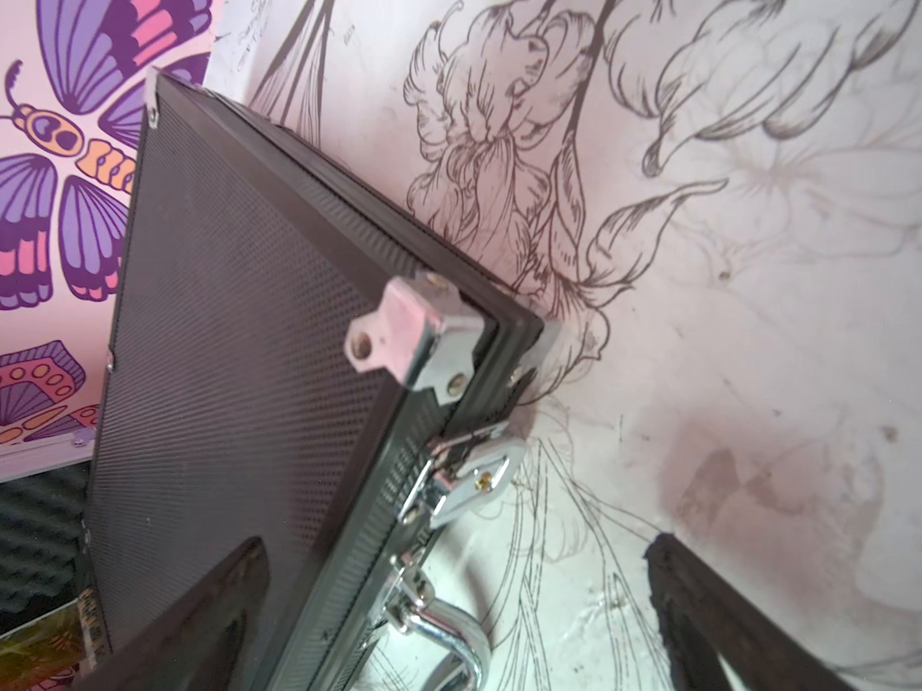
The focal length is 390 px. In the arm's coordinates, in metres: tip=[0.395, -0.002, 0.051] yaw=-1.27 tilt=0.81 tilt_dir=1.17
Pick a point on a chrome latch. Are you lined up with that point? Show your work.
Chrome latch: at (471, 478)
Spot straight below the gripper: (539, 506)
Error right in the picture ≈ -0.006 m
Error up in the picture ≈ 0.014 m
Picture right, in the arm's axes = (cos(yaw), sin(yaw)) = (cos(-1.27), sin(-1.27)) = (0.296, -0.955)
Picture up, in the arm's axes = (-sin(yaw), cos(yaw)) = (0.955, 0.296)
Move = error right × picture right + error up × picture up = -0.006 × (0.296, -0.955) + 0.014 × (0.955, 0.296) = (0.012, 0.010) m
Target = tip + move = (0.395, -0.002) + (0.012, 0.010) = (0.407, 0.008) m
Length of the move = √(0.012² + 0.010²) = 0.016 m
Lined up (within 0.02 m)? 0.016 < 0.02, so yes
